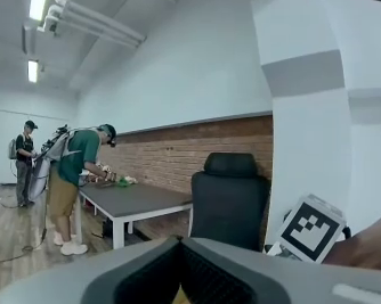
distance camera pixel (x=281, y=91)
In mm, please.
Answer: 919 millimeters
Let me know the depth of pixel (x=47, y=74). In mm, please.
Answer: 3463 millimeters
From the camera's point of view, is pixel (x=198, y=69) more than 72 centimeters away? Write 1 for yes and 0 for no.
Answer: 1
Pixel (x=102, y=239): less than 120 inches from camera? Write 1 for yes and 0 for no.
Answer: 1
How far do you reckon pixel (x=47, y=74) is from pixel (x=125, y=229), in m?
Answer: 4.454 meters
